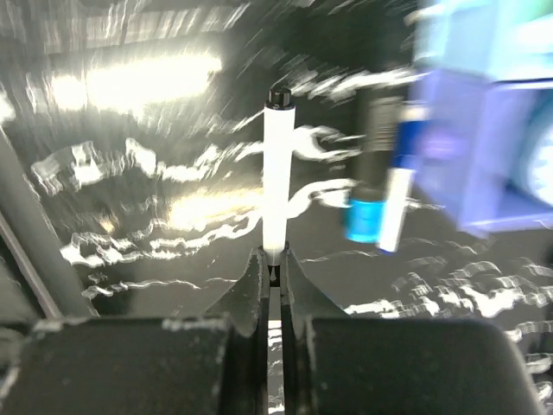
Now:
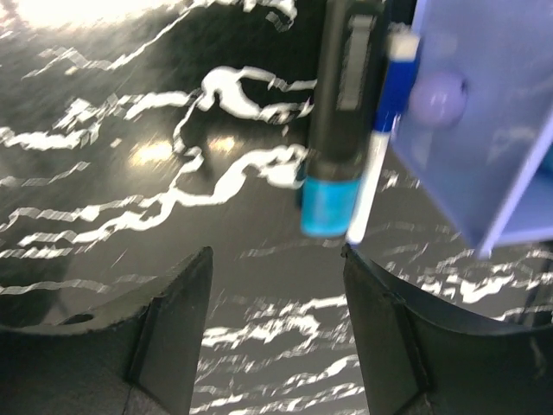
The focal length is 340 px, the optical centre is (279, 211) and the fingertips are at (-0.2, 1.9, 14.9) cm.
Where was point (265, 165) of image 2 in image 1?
[324, 191]
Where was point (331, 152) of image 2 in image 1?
[370, 181]
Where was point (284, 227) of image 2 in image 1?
[335, 239]
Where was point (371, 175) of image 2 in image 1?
[397, 198]
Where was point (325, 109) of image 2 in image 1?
[369, 152]
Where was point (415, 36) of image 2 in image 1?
[425, 106]
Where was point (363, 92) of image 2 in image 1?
[394, 142]
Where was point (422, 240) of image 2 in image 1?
[437, 254]
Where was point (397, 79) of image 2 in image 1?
[414, 132]
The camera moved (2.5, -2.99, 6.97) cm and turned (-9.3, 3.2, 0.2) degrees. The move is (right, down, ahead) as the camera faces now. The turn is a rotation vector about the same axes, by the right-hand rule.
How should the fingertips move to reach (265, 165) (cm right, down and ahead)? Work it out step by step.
Match in image 1: (324, 191)
Lens distortion: small
Without the rotation = (324, 191) rotated by (9.3, -3.2, -0.2) degrees = (305, 135)
Shift in x = 305 - 265 = 40 px
Pixels from centre = 305 - 279 = 26 px
Depth = (focal length * move right - pixels from centre * move ahead) / shift = (340 * 2.5 - 26 * 6.97) / 40 = (850 - 181.22) / 40 = 668.78 / 40 = 16.7 cm
Right of the camera = (x - centre x) * depth / focal length = (265 - 279) * 16.7 / 340 = -0.7 cm
Down from the camera = (y - centre y) * depth / focal length = (165 - 211) * 16.7 / 340 = -2.3 cm
Offset = (right, down, depth) - fingertips = (-0.7, -2.3, 16.7) - (-0.2, 1.9, 14.9) = (-0.5, -4.2, 1.8) cm
Would the fingertips close on that exact spot? no
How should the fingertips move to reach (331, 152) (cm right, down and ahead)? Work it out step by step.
Match in image 1: (370, 181)
Lens distortion: small
Without the rotation = (370, 181) rotated by (9.3, -3.2, -0.2) degrees = (352, 125)
Shift in y = 125 - 152 = -27 px
Pixels from centre = 125 - 211 = -86 px
Depth = (focal length * move down - pixels from centre * move ahead) / shift = (340 * (-2.99) - (-86) * 6.97) / (-27) = (-1016.6 - (-599.42)) / (-27) = -417.18 / (-27) = 15.5 cm
Right of the camera = (x - centre x) * depth / focal length = (331 - 279) * 15.5 / 340 = 2.4 cm
Down from the camera = (y - centre y) * depth / focal length = (152 - 211) * 15.5 / 340 = -2.7 cm
Offset = (right, down, depth) - fingertips = (2.4, -2.7, 15.5) - (-0.2, 1.9, 14.9) = (2.6, -4.6, 0.6) cm
Would the fingertips close on that exact spot? no
